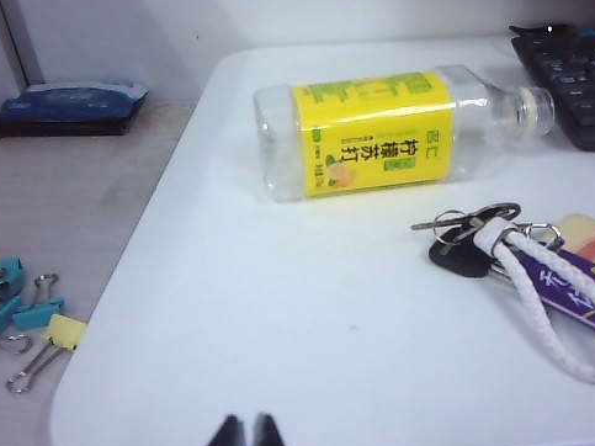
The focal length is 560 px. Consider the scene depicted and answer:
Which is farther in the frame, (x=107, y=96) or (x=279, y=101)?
(x=107, y=96)

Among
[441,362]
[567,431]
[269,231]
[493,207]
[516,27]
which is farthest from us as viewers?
[516,27]

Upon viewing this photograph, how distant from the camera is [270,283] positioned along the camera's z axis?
0.270 m

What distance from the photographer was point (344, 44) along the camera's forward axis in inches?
22.02

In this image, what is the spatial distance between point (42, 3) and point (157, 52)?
0.120 m

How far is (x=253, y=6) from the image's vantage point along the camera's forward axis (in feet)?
1.824

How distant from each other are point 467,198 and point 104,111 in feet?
1.248

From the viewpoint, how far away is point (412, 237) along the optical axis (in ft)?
0.951

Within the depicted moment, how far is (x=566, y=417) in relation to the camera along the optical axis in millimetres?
200

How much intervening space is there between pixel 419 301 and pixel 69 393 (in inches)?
5.93

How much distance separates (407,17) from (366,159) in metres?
0.306

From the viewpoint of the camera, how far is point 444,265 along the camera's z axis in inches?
10.43

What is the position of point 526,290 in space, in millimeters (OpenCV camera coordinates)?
(95, 28, 232)

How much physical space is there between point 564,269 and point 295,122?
15.0 centimetres

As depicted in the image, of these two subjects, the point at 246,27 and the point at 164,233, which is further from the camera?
the point at 246,27

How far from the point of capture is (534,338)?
22.9 centimetres

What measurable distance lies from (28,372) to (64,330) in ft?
0.096

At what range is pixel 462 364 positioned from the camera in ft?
0.728

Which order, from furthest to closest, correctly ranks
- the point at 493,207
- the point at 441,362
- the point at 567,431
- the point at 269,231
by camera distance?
the point at 269,231
the point at 493,207
the point at 441,362
the point at 567,431

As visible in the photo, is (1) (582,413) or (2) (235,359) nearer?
(1) (582,413)

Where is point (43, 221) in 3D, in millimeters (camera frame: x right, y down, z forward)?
(-194, -2, 434)

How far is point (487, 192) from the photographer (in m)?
0.321

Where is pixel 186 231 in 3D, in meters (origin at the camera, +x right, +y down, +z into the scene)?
(-0.062, 0.004, 0.313)
